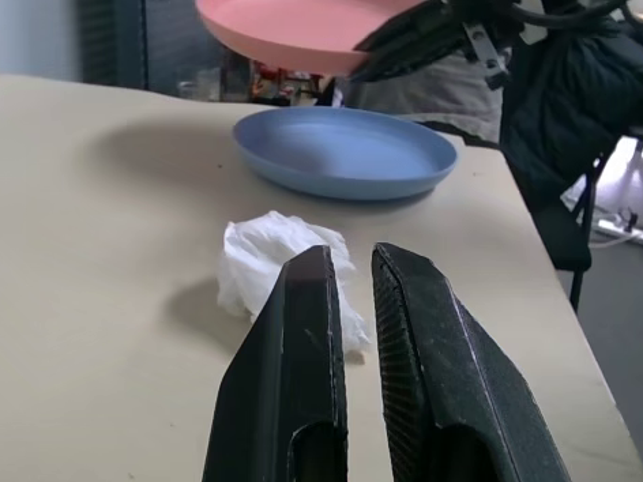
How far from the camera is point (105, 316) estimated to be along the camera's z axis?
0.252 metres

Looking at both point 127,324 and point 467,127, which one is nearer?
point 127,324

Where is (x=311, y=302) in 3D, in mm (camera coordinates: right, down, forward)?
(-2, 9, 77)

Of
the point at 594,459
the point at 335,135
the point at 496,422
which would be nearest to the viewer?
the point at 496,422

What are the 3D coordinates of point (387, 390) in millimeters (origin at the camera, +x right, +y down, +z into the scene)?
(9, 21, 77)

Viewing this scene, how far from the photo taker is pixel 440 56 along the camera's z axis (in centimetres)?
33.7

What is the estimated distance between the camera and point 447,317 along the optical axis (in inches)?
2.88

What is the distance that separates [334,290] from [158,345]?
7.02 inches

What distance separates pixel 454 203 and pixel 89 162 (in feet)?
0.939

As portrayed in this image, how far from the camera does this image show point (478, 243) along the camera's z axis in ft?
1.181

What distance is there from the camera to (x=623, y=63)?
36.14 inches

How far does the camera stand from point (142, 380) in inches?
8.65

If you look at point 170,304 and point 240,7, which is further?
point 240,7

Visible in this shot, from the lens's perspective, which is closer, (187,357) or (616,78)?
(187,357)

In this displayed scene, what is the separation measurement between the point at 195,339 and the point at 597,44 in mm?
944

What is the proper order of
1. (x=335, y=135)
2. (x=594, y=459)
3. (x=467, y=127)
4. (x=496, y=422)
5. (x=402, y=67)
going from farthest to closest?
(x=467, y=127)
(x=335, y=135)
(x=402, y=67)
(x=594, y=459)
(x=496, y=422)

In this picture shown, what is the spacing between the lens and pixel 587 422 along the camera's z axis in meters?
0.233

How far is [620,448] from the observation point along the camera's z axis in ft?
0.731

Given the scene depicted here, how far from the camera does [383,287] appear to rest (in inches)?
3.39

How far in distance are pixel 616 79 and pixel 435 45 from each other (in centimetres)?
75.2

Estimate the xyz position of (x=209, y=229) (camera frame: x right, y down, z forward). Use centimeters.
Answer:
(-7.1, -0.7, 33.4)

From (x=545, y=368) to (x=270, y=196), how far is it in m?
0.210
